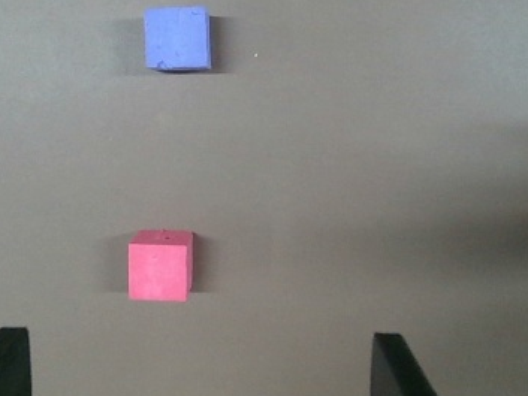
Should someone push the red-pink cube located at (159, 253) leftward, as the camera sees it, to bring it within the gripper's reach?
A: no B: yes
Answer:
A: no
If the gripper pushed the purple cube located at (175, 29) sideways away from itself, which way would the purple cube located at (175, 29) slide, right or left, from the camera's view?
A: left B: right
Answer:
A: left
